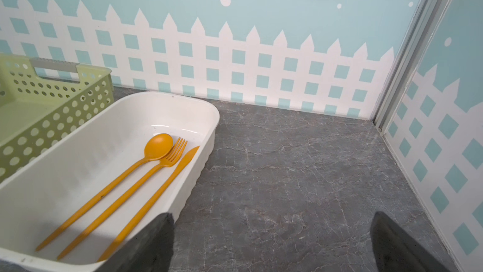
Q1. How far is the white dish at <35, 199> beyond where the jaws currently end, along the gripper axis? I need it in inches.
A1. ~4.1 inches

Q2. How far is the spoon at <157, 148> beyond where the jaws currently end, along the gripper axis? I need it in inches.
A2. ~8.2 inches

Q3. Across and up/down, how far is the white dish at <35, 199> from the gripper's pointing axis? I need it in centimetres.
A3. left 25.2 centimetres, then down 10.0 centimetres

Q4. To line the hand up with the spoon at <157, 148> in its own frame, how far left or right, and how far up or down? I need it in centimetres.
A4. left 17.3 centimetres, then down 11.6 centimetres

